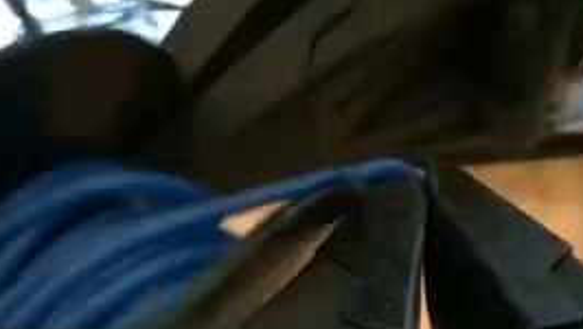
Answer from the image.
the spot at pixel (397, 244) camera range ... 7.6 centimetres
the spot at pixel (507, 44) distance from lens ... 12.3 centimetres
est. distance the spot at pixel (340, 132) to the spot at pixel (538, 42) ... 3.8 centimetres
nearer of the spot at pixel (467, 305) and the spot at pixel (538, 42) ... The spot at pixel (467, 305)
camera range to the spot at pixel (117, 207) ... 10.9 centimetres
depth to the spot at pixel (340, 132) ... 12.6 centimetres
